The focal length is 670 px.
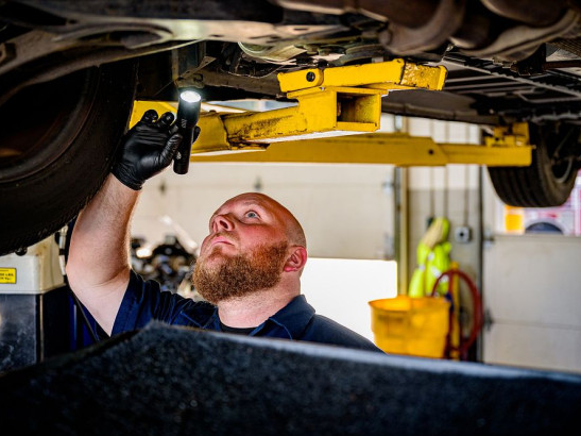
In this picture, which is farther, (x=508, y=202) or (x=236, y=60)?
(x=508, y=202)

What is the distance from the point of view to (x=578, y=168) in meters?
4.49

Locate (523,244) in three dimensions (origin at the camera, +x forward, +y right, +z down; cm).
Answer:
(618, 212, 24)

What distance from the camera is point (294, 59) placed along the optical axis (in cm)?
192

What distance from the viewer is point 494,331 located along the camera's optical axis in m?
6.35

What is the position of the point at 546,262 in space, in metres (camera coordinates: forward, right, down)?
(6.09, 2.29, 0.40)

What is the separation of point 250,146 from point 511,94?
175 centimetres

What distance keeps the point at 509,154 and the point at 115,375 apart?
3.19 m

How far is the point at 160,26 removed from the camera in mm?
1072

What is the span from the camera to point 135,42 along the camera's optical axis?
112 centimetres

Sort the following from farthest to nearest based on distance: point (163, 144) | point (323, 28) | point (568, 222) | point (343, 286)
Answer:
point (568, 222)
point (343, 286)
point (163, 144)
point (323, 28)

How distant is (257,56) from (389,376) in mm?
1035

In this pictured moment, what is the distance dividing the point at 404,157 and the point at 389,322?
8.43 feet

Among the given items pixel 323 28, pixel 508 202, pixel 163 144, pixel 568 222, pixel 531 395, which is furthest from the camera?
pixel 568 222

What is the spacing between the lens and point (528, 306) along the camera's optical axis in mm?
6189

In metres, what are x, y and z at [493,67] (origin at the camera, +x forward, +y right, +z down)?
(2.35, 0.70, -0.52)

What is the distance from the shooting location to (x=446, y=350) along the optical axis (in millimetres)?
6131

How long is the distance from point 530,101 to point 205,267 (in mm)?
2250

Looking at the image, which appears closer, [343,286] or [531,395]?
[531,395]

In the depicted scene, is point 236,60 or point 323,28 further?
point 236,60

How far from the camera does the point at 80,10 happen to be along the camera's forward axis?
3.37 ft

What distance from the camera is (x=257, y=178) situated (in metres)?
6.91

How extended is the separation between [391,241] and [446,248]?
0.52 metres
